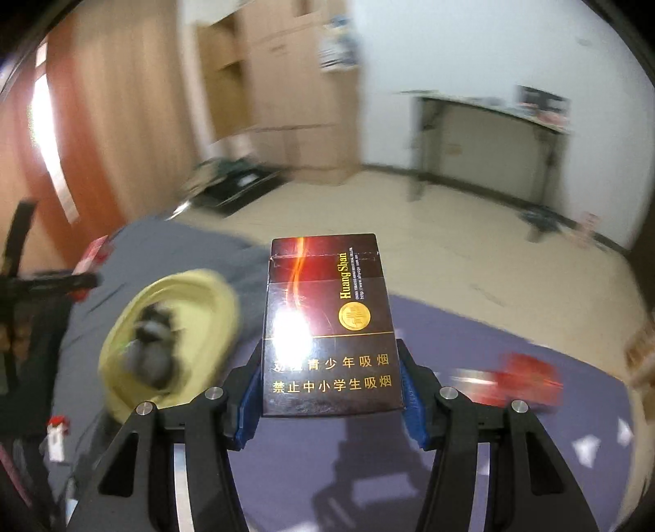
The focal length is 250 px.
Using depth, how far is the surface at 536,254 from the surface at 143,276, in inches? Tell me briefly.
roughly 61.5 inches
Where in the image can you see the dark brown carton?
330,327
Locate the purple cover and estimate the distance from the camera (inches).
328,471, 7.1 inches
Where along the depth axis is the surface at 200,249, counting from the camera, in inches? Tell me briefly.
Roughly 17.9 inches from the viewpoint.
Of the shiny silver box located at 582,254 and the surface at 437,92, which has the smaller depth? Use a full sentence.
This image doesn't seem to have a shiny silver box in it.
